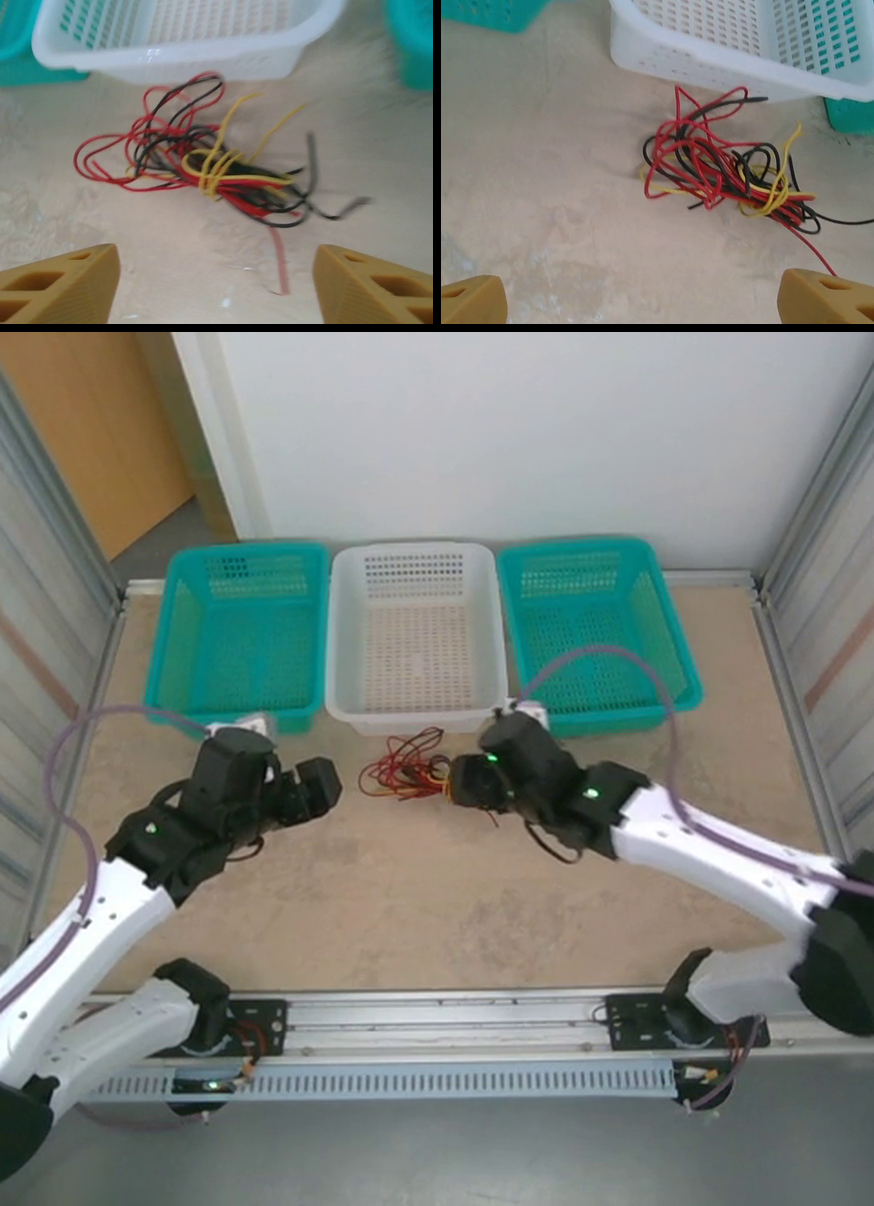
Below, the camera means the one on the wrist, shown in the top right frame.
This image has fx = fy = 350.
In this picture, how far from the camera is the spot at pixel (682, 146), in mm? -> It's roughly 304 mm from the lens.
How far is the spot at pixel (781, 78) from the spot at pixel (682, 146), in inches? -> Somewhere around 3.8 in.
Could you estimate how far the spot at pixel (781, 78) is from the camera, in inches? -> 10.2 in from the camera.
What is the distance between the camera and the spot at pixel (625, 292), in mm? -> Estimated at 270 mm.
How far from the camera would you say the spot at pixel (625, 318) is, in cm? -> That's 26.6 cm.
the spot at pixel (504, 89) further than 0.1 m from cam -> Yes
